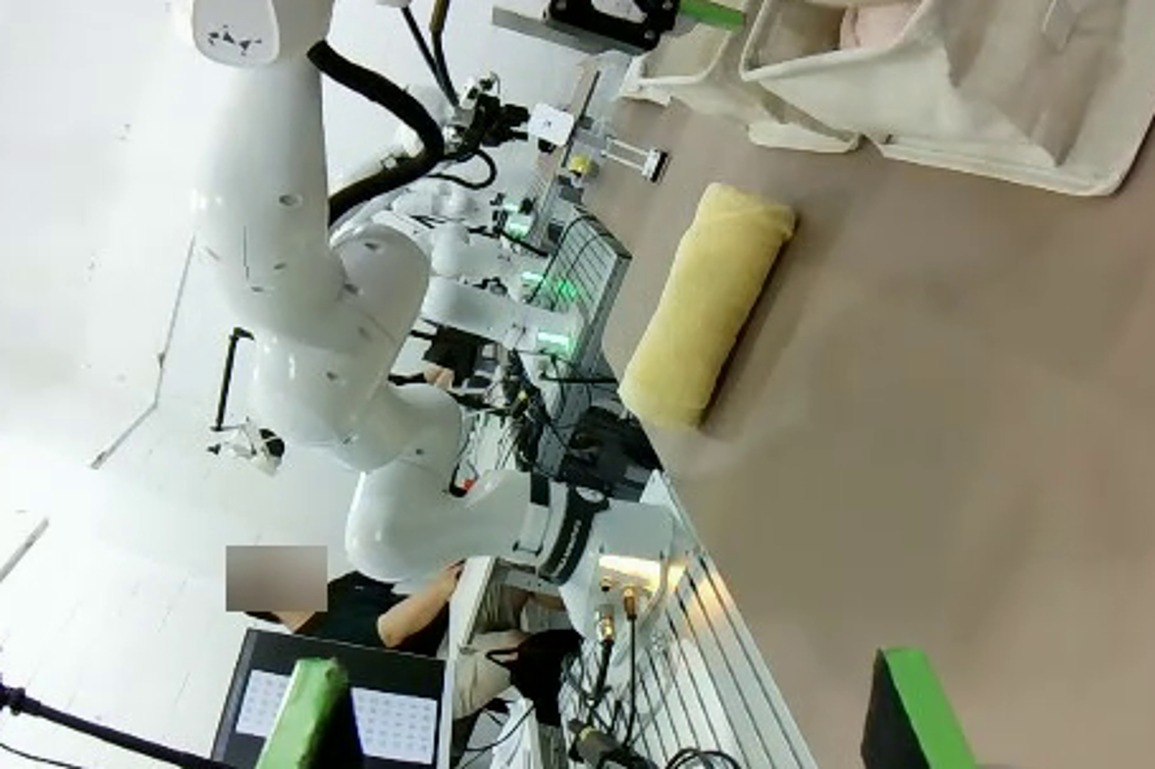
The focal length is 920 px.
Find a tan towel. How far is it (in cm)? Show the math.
Pixel: (729, 249)
Edges: (647, 419), (757, 195)
Size in pixels = sqrt((757 - 647)^2 + (419 - 195)^2) = 250 px
True size ≈ 20.9 cm
Depth = focal length * true size / size in pixels = 920 * 20.9 / 250 = 76.9 cm
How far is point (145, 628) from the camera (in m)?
3.561
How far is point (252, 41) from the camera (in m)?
0.447
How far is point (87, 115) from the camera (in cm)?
391.9
